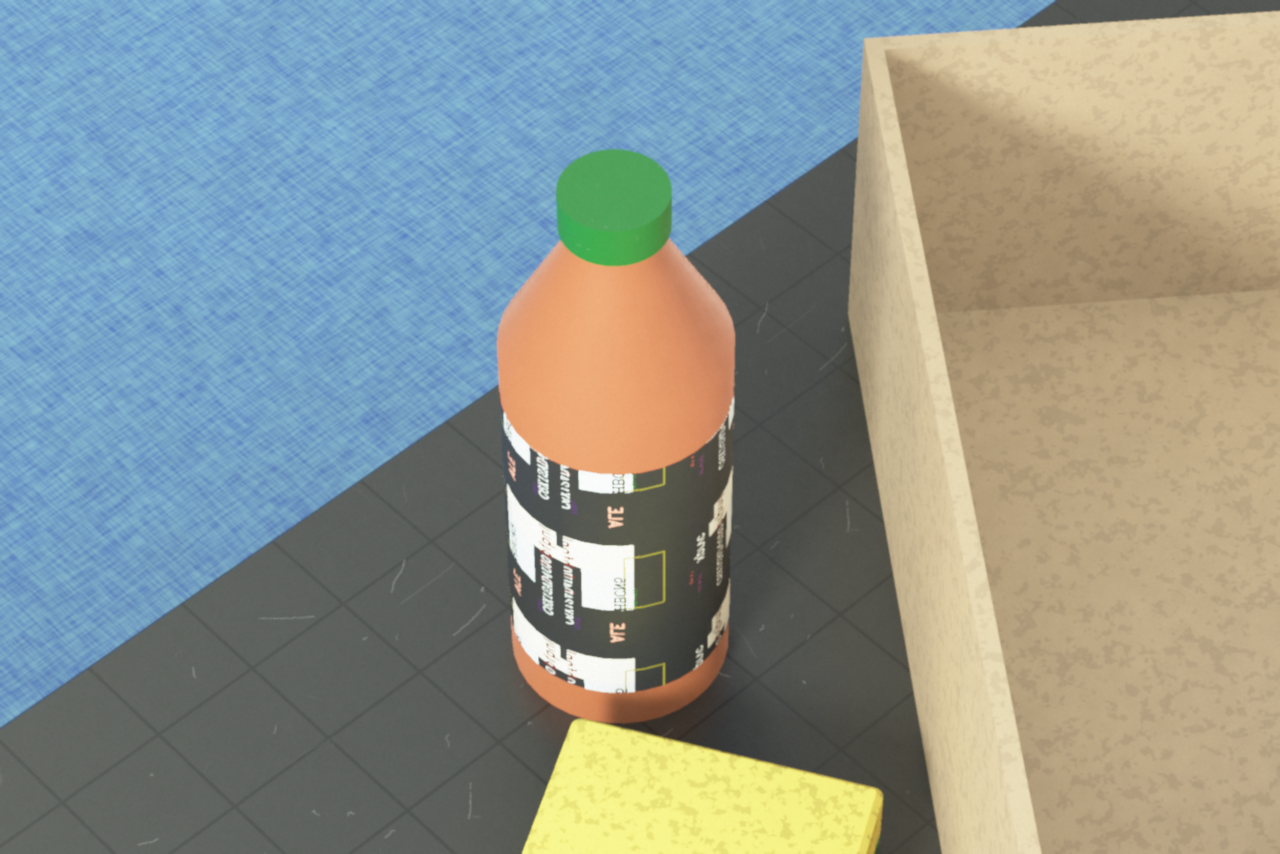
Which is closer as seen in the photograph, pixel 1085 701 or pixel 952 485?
pixel 952 485

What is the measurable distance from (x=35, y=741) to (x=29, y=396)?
3.250 ft

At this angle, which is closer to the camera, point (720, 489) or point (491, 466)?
point (720, 489)

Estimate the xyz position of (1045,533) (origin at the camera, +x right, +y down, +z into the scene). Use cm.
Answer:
(12.3, 3.2, 109.8)

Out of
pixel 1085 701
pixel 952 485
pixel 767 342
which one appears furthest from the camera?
pixel 767 342

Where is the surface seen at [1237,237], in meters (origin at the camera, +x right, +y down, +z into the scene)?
(0.189, -0.060, 1.144)

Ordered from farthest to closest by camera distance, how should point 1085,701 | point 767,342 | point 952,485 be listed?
point 767,342 > point 1085,701 > point 952,485

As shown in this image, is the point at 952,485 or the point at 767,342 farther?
the point at 767,342

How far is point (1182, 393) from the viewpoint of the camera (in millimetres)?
1135

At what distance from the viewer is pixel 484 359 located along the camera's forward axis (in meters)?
2.040

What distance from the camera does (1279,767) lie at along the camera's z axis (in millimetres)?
1041

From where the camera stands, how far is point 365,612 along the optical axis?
1.083m

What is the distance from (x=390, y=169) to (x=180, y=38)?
6.91 inches

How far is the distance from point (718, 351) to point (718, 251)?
217 millimetres

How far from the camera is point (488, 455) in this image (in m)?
1.124

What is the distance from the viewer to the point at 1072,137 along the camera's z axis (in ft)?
3.619

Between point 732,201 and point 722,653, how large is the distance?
1074 millimetres

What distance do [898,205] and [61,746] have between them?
11.36 inches

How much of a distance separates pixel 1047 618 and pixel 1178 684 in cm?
4.4

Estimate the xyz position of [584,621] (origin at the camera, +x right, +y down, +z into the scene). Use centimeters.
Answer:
(-1.6, 5.5, 102.2)

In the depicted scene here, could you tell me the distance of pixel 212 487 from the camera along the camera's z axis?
1.979 metres

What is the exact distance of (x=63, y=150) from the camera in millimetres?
2151

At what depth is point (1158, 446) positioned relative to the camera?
44.12 inches
